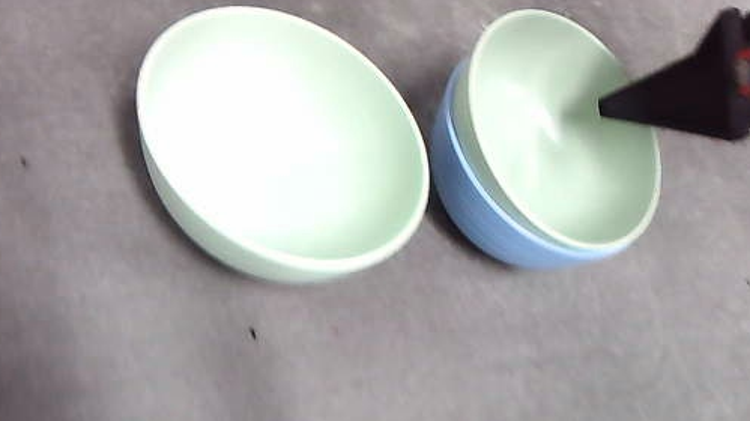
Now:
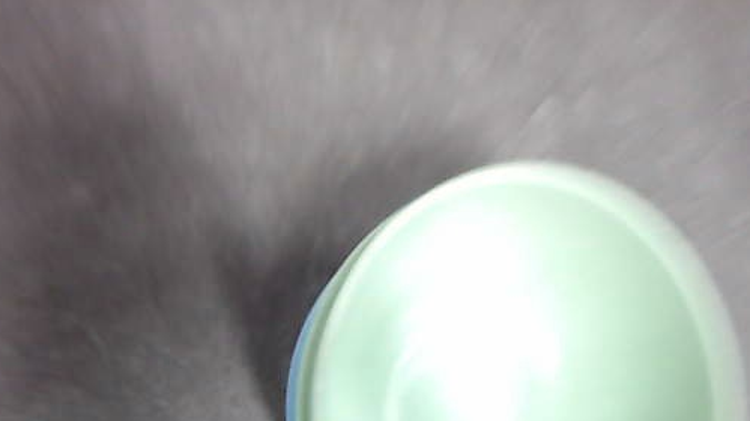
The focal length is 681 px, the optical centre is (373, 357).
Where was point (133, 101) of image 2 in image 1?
out of view
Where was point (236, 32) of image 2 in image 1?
out of view
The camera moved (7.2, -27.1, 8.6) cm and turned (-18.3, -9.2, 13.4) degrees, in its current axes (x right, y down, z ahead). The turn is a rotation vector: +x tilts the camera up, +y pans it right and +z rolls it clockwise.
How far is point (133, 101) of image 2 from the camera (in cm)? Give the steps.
Same point in image 1: out of view, so can't triangulate
Estimated depth ≈ 26.5 cm
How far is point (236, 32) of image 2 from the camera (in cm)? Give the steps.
Same point in image 1: out of view, so can't triangulate
Estimated depth ≈ 27.8 cm
